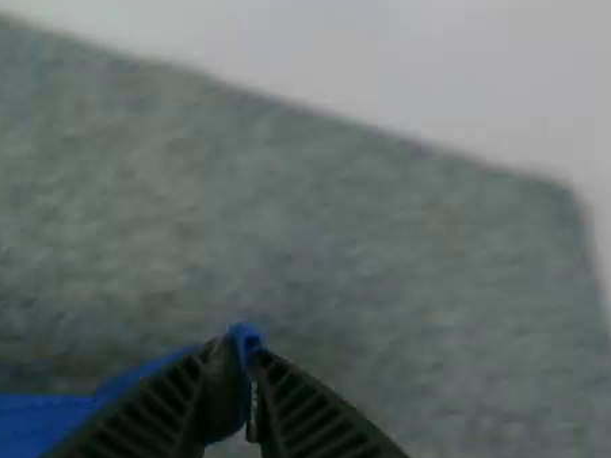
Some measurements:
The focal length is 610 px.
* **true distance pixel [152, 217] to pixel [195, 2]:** 16.6 centimetres
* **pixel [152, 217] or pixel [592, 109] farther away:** Pixel [592, 109]
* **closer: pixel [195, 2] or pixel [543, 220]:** Pixel [195, 2]
